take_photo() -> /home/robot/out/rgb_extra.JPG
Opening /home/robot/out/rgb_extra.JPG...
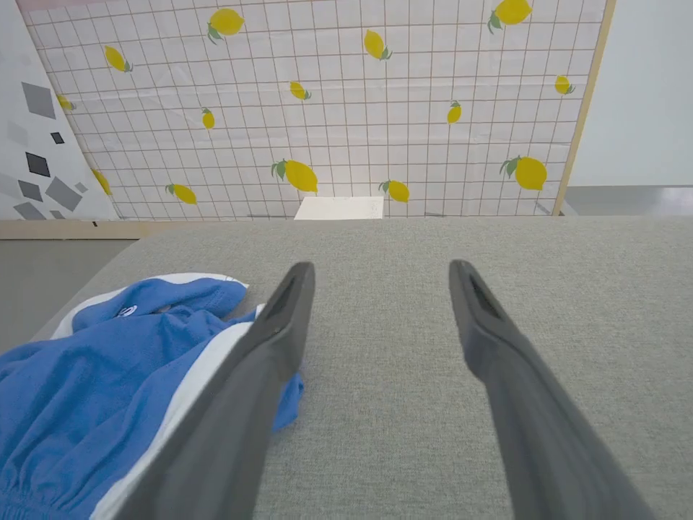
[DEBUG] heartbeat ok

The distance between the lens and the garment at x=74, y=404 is 20 centimetres.
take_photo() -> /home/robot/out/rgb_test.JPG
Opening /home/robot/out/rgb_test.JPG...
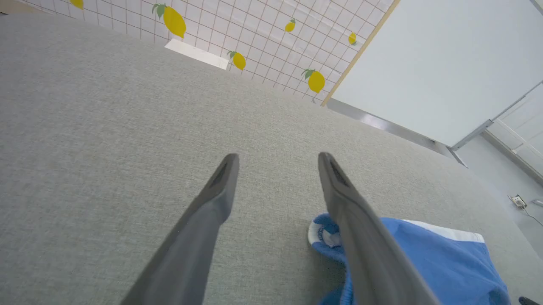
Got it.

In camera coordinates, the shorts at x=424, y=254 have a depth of 19 centimetres.
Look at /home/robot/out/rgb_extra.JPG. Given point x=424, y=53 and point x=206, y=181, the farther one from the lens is point x=206, y=181.
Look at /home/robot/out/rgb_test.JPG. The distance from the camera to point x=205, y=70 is 34 centimetres.
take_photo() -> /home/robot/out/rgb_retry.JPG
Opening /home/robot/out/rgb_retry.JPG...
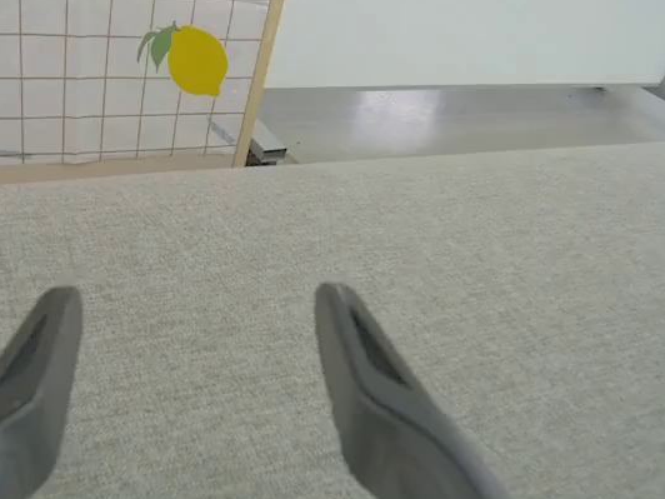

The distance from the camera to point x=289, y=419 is 16 centimetres.
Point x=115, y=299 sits 17 centimetres from the camera.
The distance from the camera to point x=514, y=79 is 135 centimetres.
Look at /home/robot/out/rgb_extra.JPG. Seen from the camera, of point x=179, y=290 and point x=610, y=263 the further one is point x=610, y=263.
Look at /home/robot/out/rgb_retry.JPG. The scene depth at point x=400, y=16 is 109 centimetres.
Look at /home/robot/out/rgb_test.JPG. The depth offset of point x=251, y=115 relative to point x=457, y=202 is -8 centimetres.
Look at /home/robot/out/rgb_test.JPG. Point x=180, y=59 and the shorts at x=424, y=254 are 40 centimetres apart.
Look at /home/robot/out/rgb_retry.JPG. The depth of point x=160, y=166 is 80 centimetres.
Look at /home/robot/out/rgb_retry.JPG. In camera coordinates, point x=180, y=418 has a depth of 14 centimetres.
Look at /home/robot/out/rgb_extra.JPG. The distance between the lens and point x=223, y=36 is 75 centimetres.
